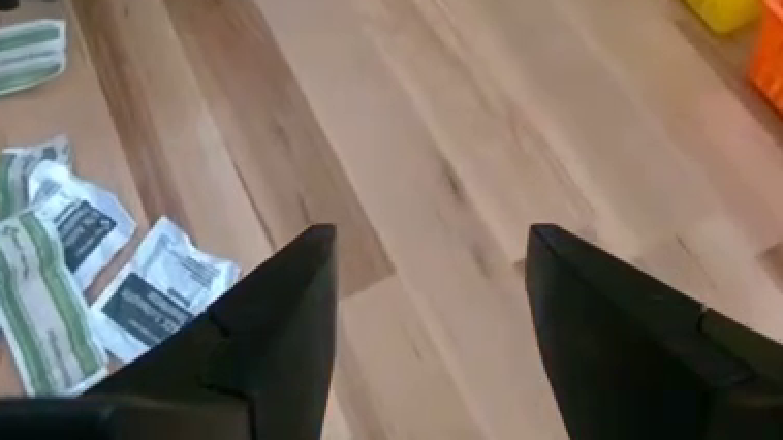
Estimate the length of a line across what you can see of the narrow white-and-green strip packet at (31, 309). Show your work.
True size: about 3.3 cm
Edges: (0, 322), (77, 291)
Size in the image = sqrt((77 - 0)^2 + (322 - 291)^2) = 83 px
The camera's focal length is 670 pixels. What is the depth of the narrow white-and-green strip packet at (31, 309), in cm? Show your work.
Depth = focal length * true size / size in the image = 670 * 3.3 / 83 = 26.6 cm
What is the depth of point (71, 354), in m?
0.271
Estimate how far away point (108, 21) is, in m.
0.350
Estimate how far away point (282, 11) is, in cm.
34.7
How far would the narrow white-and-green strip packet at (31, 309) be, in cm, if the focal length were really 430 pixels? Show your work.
Depth = focal length * true size / size in the image = 430 * 3.3 / 83 = 17.1 cm
